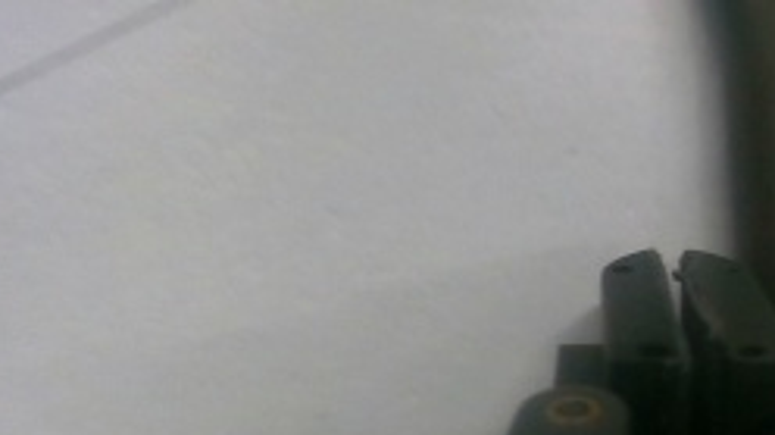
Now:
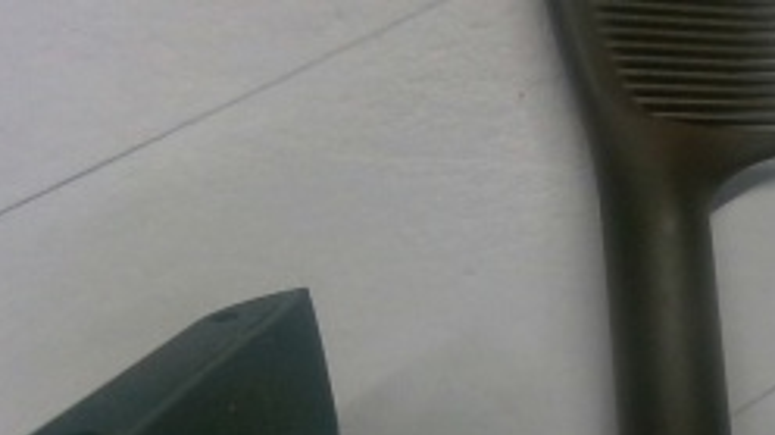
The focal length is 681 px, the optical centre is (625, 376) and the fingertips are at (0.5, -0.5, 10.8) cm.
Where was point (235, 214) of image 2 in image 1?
[308, 77]
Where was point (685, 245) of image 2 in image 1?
out of view
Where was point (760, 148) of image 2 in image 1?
out of view
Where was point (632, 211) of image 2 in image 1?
[759, 84]
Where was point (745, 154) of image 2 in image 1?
out of view
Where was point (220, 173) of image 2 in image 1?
[288, 28]
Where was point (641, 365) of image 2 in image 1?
[773, 256]
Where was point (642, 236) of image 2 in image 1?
[771, 112]
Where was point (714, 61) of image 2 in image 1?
out of view
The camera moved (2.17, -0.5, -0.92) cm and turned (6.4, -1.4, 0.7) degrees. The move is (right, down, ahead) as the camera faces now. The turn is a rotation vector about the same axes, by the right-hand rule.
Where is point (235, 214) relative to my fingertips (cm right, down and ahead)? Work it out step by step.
Same point in image 1: (308, 77)
Lens distortion: small
With the camera's turn undone = (308, 77) rotated by (-6.4, 1.4, -0.7) degrees = (337, 170)
Disparity in x = 337 − 235 = 102 px
Pixels from centre = 337 − 625 = -288 px
Depth = (focal length × move right − pixels from centre × move ahead) ÷ disparity = (681 × 2.17 − (-288) × (-0.92)) ÷ 102 = (1477.77 − 264.96) ÷ 102 = 1212.81 ÷ 102 = 11.9 cm
Right of the camera = (x − centre x) × depth ÷ focal length = (235 − 625) × 11.9 ÷ 681 = -6.8 cm
Down from the camera = (y − centre y) × depth ÷ focal length = (214 − 376) × 11.9 ÷ 681 = -2.8 cm
From the fingertips = (right, down, depth) − fingertips = (-6.8, -2.8, 11.9) − (0.5, -0.5, 10.8) = (-7.3, -2.3, 1.1) cm
Would the fingertips close on that exact spot? no
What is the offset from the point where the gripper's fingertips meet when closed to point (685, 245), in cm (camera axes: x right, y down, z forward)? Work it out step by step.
Same point in image 1: out of view, so can't triangulate
Estimated depth ≈ 10.8 cm
Right of the camera = (x − centre x) × depth ÷ focal length = (685 − 625) × 10.8 ÷ 681 = 1.0 cm
Down from the camera = (y − centre y) × depth ÷ focal length = (245 − 376) × 10.8 ÷ 681 = -2.1 cm
From the fingertips = (right, down, depth) − fingertips = (1.0, -2.1, 10.8) − (0.5, -0.5, 10.8) = (0.5, -1.6, 0.0) cm
Would the fingertips close on that exact spot? maybe
